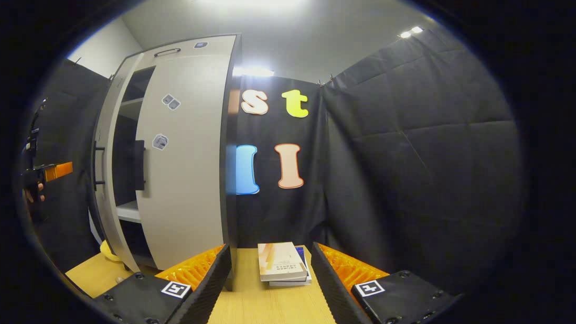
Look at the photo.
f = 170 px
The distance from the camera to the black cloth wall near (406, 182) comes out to 604 millimetres.
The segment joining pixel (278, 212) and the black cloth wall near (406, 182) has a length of 759 millimetres.
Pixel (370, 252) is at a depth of 703 millimetres.
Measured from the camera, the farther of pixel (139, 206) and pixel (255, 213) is pixel (255, 213).
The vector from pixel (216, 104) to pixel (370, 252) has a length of 1012 millimetres.
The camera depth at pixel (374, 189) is 770 millimetres.
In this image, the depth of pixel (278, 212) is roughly 1007 millimetres.
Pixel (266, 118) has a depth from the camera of 1050 millimetres.
